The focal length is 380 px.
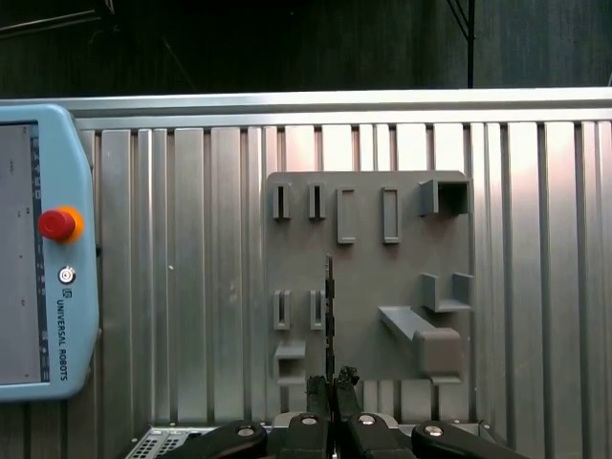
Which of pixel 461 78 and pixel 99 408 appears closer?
pixel 99 408

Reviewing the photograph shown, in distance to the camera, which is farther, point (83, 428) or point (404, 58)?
point (404, 58)

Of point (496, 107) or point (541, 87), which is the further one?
point (541, 87)

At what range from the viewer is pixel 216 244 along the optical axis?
401 mm

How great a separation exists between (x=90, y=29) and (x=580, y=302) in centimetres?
150.4

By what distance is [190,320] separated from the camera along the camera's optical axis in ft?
1.312

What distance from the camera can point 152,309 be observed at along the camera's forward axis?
40.1 centimetres

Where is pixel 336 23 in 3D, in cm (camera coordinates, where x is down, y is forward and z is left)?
(-69.5, 123.9, -10.4)

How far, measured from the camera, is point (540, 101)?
40.1 centimetres

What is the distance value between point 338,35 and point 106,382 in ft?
3.966

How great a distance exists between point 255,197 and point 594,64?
141.4cm

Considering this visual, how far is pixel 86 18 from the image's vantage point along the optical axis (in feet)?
3.500

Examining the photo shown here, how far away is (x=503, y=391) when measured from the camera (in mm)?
394

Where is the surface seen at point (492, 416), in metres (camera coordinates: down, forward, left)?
(0.191, 0.394, -0.198)

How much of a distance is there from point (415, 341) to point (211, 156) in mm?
274

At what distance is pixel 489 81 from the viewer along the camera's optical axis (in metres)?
1.234

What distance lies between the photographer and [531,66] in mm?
1238

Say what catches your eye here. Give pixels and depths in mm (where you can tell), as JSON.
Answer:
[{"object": "red button", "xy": [56, 225], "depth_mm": 351}, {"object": "ram", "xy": [330, 310]}, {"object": "pale blue pendant", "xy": [38, 288], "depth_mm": 373}, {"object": "grey fixture plate", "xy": [373, 277], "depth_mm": 393}]
